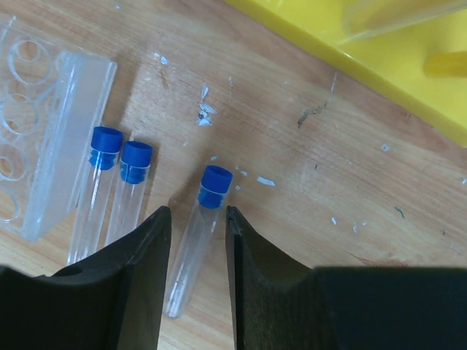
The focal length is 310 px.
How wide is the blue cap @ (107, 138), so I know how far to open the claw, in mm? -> 12 mm
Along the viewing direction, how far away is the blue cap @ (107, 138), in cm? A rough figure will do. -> 13 cm
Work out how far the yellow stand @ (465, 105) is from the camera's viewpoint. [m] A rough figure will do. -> 0.12 m
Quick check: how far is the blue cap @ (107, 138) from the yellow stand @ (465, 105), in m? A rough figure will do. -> 0.14 m
